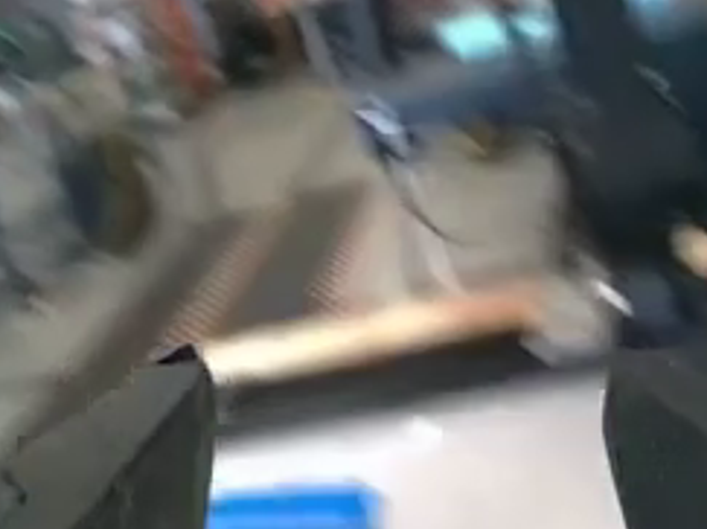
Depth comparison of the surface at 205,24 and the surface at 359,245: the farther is the surface at 205,24.
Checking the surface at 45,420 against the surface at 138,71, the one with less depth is the surface at 45,420.
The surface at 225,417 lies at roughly 0.7 meters from the camera.
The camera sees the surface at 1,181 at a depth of 4.3 meters.
